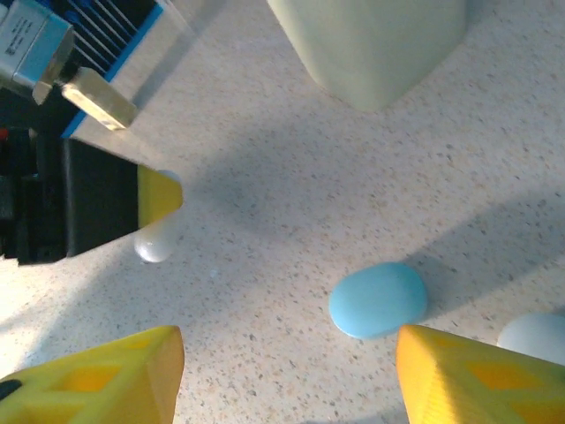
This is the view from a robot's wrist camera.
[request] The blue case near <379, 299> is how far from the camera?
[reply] 20.6 cm
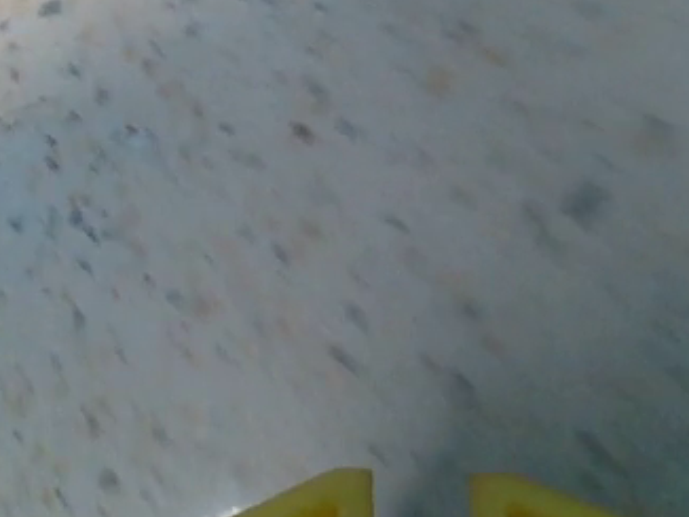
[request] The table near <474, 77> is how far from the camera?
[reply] 10.9 cm
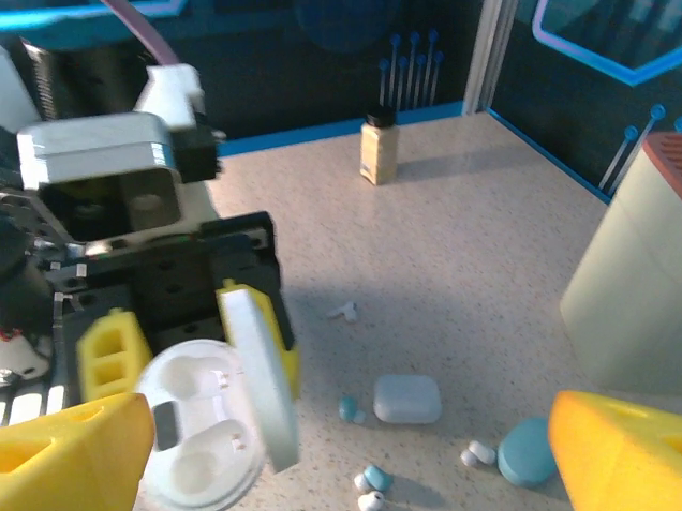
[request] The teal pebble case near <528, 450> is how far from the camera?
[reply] 33.2 cm
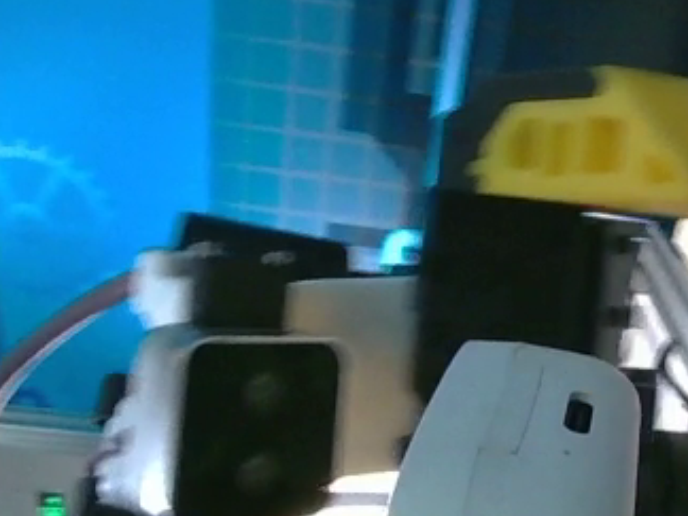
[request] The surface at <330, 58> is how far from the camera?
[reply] 70.1 cm
